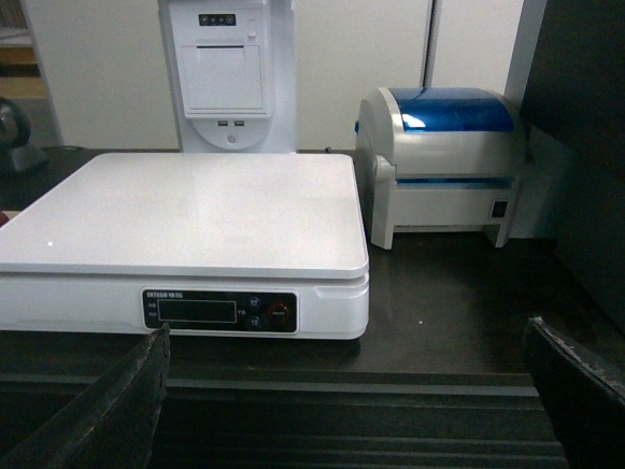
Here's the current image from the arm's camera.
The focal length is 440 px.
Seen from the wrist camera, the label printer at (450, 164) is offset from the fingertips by 14.9 cm right.
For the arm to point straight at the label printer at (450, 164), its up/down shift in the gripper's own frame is 9.6 cm down.
